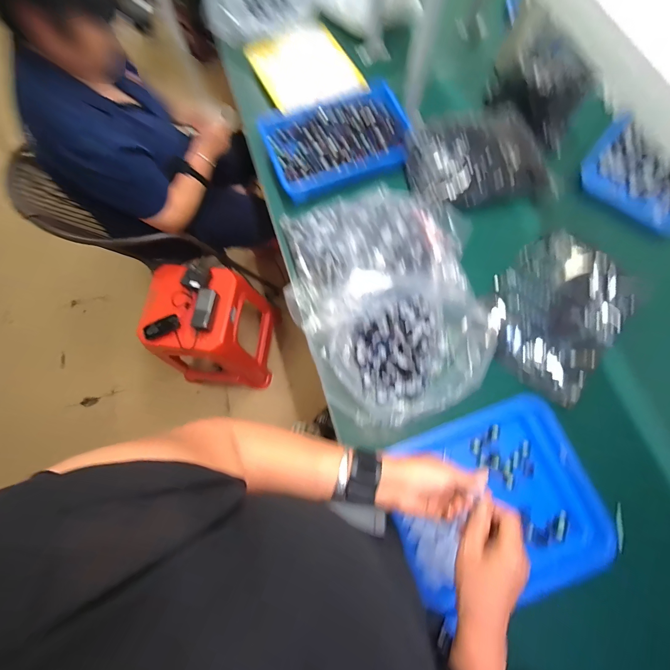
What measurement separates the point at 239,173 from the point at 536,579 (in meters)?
1.512

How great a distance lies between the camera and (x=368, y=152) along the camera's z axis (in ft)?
2.621

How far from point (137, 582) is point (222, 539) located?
10.6 centimetres

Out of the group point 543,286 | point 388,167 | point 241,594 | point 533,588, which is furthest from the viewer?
point 388,167

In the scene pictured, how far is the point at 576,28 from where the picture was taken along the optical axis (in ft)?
1.395

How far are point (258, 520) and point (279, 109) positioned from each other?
1.039 m

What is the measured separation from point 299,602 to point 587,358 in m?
0.712

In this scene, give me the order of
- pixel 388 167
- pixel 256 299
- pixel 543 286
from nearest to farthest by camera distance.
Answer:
pixel 543 286
pixel 388 167
pixel 256 299

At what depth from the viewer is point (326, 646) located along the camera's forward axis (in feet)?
0.791

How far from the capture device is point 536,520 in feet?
1.927

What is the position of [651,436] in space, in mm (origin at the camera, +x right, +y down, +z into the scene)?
(775, 247, 766)

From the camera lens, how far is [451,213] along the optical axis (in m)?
0.758

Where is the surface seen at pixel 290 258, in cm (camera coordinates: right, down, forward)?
(-10.7, -18.3, 74.8)

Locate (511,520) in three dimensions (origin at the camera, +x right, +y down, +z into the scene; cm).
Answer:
(20.5, 21.5, 36.4)

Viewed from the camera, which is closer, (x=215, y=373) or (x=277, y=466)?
(x=277, y=466)

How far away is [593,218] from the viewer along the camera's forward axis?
2.864 ft

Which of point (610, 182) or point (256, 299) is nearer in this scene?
point (610, 182)

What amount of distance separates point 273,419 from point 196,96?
186.3 cm

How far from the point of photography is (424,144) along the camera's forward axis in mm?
746

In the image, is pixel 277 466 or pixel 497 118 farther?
pixel 497 118

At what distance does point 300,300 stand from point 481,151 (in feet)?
1.750

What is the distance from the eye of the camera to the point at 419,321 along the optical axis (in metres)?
0.648

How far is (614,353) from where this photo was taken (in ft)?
2.846
